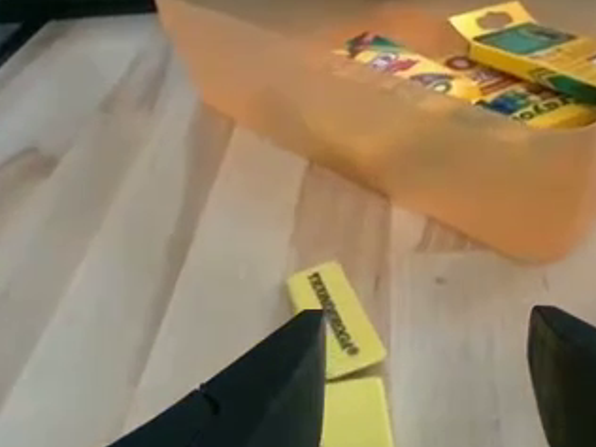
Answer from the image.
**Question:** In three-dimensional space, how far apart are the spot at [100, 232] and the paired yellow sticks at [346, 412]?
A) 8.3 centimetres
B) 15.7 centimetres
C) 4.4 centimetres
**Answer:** B) 15.7 centimetres

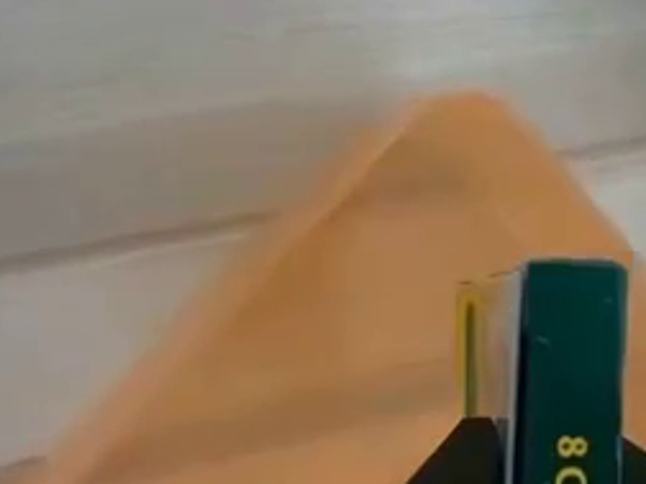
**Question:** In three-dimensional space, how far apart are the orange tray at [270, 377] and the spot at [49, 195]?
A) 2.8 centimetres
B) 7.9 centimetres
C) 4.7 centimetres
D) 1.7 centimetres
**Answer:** B) 7.9 centimetres

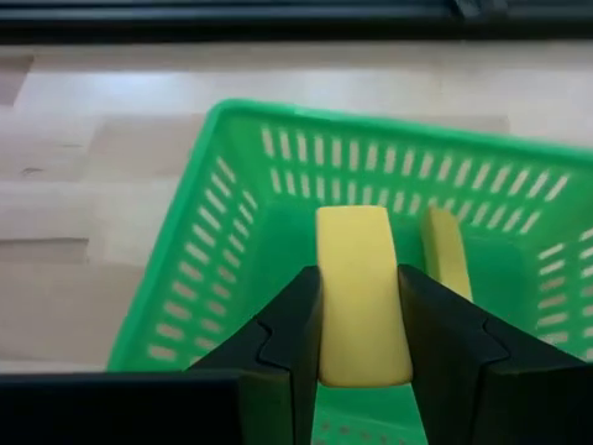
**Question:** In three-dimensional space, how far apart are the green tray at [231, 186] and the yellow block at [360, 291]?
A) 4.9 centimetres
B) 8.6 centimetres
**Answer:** B) 8.6 centimetres

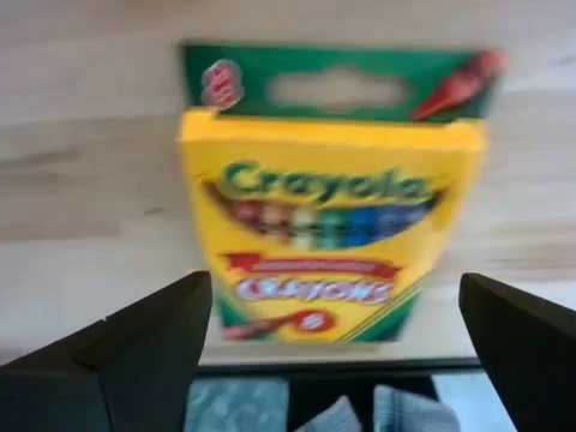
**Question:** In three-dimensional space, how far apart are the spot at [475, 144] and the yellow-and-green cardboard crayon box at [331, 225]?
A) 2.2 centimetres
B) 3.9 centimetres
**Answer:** B) 3.9 centimetres

